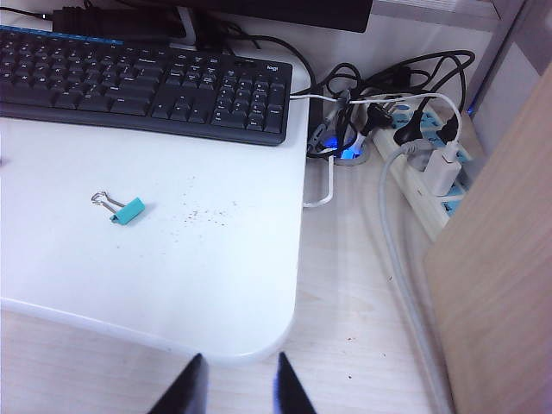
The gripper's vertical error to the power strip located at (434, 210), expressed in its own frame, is 14.8 centimeters down.
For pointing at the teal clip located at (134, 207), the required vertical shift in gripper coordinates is down.
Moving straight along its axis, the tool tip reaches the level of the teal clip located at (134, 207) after 22.4 centimeters.
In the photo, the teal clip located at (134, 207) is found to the left of the gripper.
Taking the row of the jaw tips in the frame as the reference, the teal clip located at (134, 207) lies above it.
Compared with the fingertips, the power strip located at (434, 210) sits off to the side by 17.0 centimeters to the right.
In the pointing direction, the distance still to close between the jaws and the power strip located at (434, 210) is 30.6 centimeters.
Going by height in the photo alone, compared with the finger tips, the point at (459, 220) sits higher.
